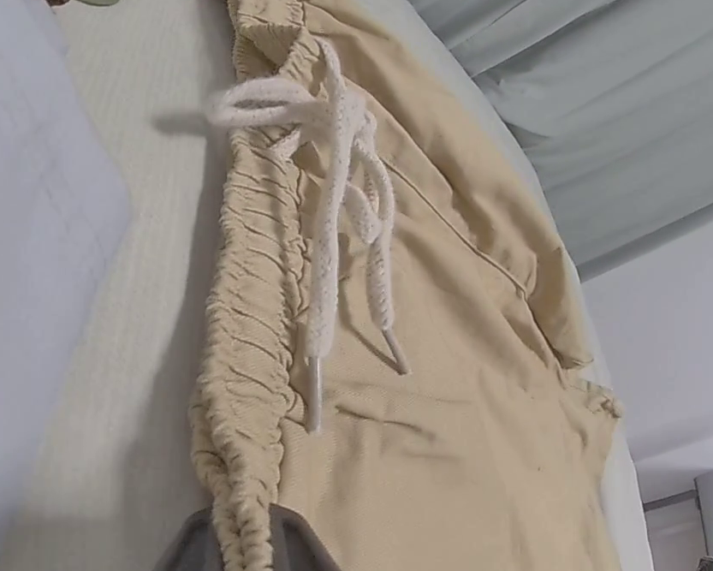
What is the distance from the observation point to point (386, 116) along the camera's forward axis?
0.19 metres

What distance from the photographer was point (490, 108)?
127.8 cm

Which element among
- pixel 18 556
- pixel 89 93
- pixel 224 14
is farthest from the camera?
pixel 224 14

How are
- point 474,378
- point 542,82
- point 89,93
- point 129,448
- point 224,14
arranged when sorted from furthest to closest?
1. point 542,82
2. point 474,378
3. point 224,14
4. point 89,93
5. point 129,448

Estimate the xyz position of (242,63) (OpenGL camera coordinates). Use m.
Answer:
(-0.038, 0.081, -0.146)

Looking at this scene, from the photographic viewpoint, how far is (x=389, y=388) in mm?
146

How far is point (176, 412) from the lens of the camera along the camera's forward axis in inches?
3.53

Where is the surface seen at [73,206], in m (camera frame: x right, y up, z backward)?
(-0.053, 0.015, -0.072)

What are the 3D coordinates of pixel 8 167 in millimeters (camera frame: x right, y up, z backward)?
(-55, 20, -56)

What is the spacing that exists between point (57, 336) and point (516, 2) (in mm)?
1399

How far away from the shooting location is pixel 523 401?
0.26 m

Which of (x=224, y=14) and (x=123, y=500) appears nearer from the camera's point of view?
(x=123, y=500)

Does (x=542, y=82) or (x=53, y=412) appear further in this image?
(x=542, y=82)

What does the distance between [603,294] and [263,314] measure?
7.534ft

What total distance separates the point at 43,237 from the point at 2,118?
22 mm

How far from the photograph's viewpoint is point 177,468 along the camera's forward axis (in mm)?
85

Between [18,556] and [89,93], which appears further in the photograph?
[89,93]

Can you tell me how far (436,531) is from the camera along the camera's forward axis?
0.14 m

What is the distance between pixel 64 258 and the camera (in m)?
0.07

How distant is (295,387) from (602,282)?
2.30 m

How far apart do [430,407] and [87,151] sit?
14.0 centimetres

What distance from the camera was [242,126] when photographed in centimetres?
12.3

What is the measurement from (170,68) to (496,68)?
1402 millimetres
